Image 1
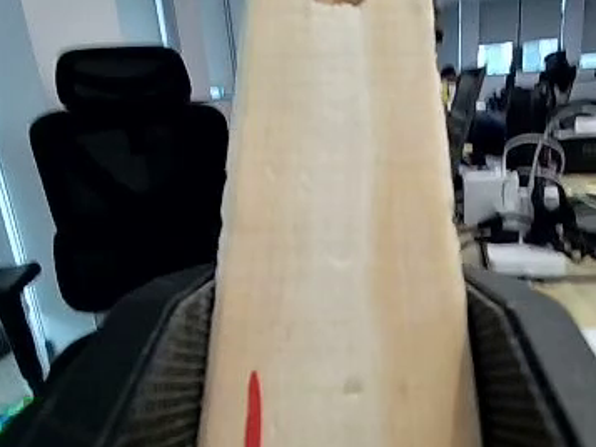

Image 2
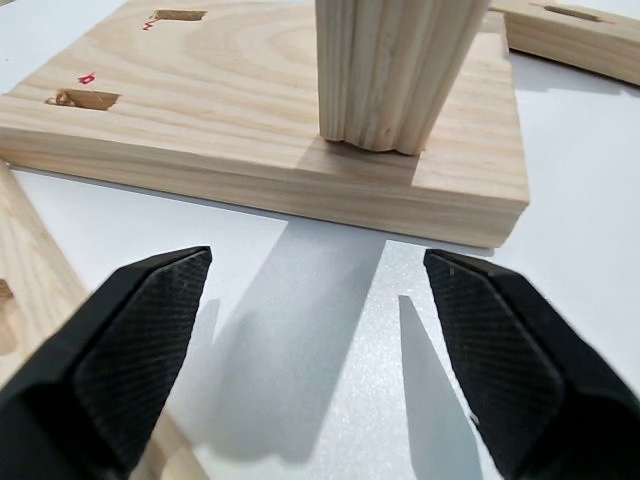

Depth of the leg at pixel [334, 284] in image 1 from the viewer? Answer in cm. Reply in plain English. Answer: Roughly 7.7 centimeters from the viewpoint.
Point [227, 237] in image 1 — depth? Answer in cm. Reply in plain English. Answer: Approximately 8.3 centimeters.
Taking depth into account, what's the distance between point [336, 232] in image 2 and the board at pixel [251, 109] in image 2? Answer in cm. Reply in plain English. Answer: Roughly 6.4 centimeters in a straight line.
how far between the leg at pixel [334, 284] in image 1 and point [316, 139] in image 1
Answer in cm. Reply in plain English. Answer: About 2.7 centimeters apart.
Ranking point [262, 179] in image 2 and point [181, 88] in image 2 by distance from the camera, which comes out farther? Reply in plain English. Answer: Point [181, 88] in image 2 lies farther out.
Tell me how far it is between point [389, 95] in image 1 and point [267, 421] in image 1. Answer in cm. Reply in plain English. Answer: About 6.0 centimeters apart.
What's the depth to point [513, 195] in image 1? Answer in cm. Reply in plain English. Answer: Its depth is about 66.2 centimeters.
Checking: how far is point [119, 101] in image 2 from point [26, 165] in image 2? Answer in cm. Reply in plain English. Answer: Best guess: 6.7 centimeters.
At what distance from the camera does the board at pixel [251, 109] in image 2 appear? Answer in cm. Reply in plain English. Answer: The camera is 13.1 centimeters from the board at pixel [251, 109] in image 2.
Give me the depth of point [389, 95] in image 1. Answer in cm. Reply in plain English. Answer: Maybe 9.3 centimeters.
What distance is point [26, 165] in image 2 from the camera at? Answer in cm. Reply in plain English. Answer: Approximately 15.5 centimeters.
